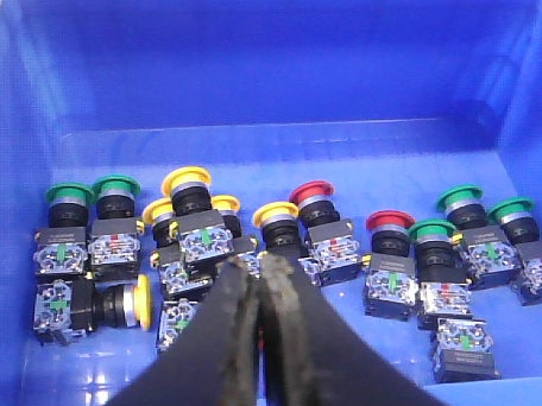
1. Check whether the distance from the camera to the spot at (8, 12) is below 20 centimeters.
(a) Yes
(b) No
(b) No
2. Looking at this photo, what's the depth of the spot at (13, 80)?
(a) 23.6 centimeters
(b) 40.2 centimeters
(b) 40.2 centimeters
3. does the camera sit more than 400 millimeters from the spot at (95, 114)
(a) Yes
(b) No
(a) Yes
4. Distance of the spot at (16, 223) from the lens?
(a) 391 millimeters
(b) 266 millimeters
(a) 391 millimeters
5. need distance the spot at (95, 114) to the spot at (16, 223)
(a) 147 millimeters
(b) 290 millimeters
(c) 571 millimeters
(a) 147 millimeters
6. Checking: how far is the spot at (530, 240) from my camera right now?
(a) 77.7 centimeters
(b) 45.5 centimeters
(b) 45.5 centimeters
